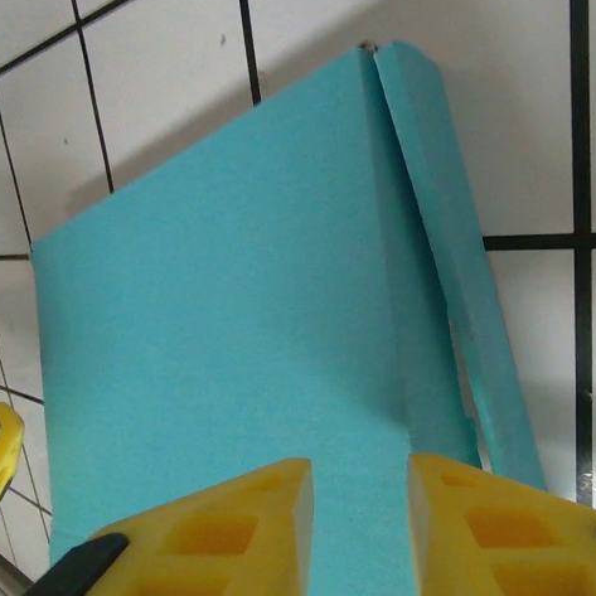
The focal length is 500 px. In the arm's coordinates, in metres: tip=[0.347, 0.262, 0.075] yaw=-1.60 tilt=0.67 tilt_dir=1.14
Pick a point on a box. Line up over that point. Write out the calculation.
Box: at (222, 332)
Going straight down, the gripper lands at: (399, 448)
Error right in the image ≈ -0.060 m
Error up in the image ≈ 0.015 m
Image right, in the arm's axes = (cos(yaw), sin(yaw)) = (cos(-1.60), sin(-1.60)) = (-0.029, -1.000)
Image up, in the arm's axes = (-sin(yaw), cos(yaw)) = (1.000, -0.029)
Move = error right × image right + error up × image up = -0.060 × (-0.029, -1.000) + 0.015 × (1.000, -0.029) = (0.017, 0.060) m
New position = tip + move = (0.347, 0.262) + (0.017, 0.060) = (0.364, 0.322) m
Length of the move = √(0.017² + 0.060²) = 0.062 m
Lined up before moving (within 0.02 m)? 0.062 ≥ 0.02, so no
